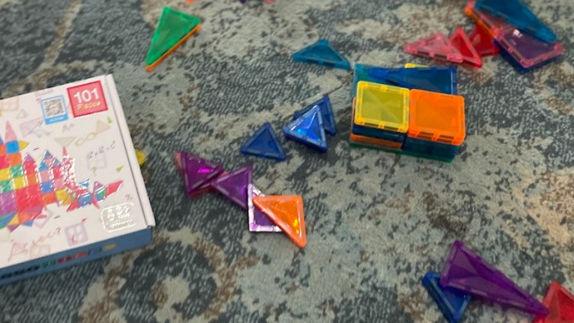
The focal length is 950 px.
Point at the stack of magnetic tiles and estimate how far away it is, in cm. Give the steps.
Location: (409, 110)
Edge pixels: (354, 98), (465, 123)
Size in pixels = √((465 − 354)² + (123 − 98)²) = 114 px
Physical size ≈ 14.5 cm
Distance from the camera = focal length × physical size / size in pixels = 950 × 14.5 / 114 = 120.8 cm
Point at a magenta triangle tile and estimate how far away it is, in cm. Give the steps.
Location: (485, 281)
Edge pixels: (447, 260), (547, 314)
Size in pixels = √((547 − 447)² + (314 − 260)²) = 114 px
Physical size ≈ 13.1 cm
Distance from the camera = focal length × physical size / size in pixels = 950 × 13.1 / 114 = 109.2 cm
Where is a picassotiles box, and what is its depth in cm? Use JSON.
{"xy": [11, 191], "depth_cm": 114.0}
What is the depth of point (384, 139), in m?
1.216
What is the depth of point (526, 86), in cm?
129.4
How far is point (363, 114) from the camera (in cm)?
119.9
